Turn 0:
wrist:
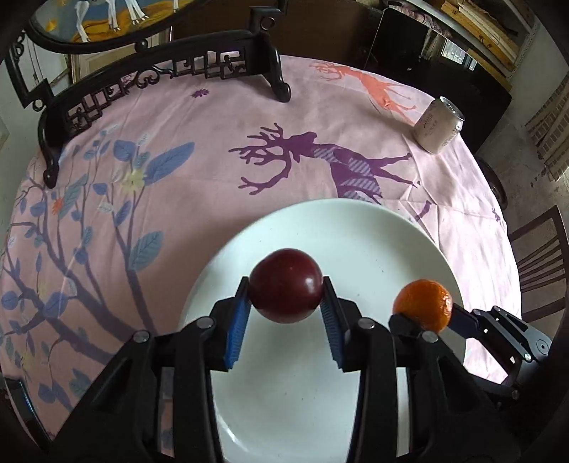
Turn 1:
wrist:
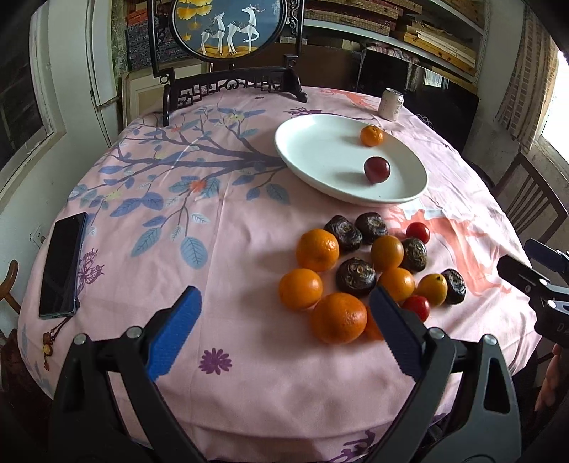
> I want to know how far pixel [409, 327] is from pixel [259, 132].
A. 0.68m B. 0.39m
B. 0.39m
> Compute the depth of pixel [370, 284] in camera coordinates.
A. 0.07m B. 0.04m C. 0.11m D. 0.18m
D. 0.18m
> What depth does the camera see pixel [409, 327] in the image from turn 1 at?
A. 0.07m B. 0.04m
A. 0.07m
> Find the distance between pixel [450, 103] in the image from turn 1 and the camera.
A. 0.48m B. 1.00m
B. 1.00m
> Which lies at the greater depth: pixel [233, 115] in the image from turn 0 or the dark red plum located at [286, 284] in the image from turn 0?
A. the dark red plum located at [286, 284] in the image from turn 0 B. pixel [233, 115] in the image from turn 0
B. pixel [233, 115] in the image from turn 0
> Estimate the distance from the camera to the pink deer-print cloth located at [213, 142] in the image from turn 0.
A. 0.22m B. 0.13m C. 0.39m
A. 0.22m
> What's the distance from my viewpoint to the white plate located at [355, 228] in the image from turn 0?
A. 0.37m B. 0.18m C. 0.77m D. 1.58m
B. 0.18m
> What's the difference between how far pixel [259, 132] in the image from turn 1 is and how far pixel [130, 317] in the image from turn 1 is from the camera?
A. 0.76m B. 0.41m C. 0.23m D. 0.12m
C. 0.23m
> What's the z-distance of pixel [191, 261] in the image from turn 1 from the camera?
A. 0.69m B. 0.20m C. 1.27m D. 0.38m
B. 0.20m
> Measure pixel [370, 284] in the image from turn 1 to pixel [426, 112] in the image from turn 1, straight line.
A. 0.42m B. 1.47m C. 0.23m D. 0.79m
B. 1.47m
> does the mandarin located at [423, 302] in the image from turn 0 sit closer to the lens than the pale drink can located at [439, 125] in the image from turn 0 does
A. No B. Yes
B. Yes
